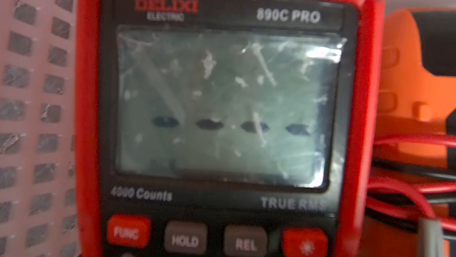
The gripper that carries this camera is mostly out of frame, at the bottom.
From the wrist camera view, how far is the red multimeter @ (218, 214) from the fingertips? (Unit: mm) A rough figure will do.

39 mm

